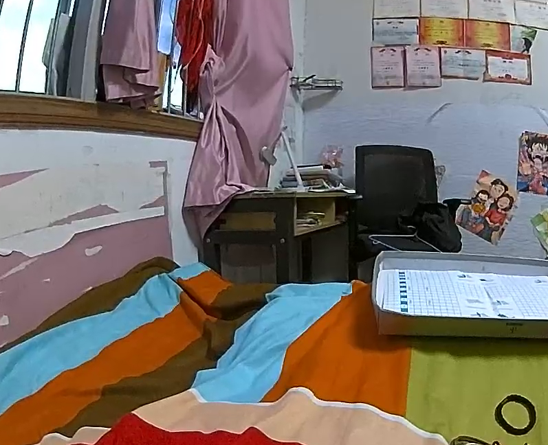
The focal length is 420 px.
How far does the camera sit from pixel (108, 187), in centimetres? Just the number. 114.5
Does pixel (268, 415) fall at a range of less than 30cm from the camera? no
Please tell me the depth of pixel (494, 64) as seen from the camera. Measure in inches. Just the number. 84.3
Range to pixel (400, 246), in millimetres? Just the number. 1849
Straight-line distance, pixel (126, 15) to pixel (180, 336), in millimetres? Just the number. 872
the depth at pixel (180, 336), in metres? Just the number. 0.896
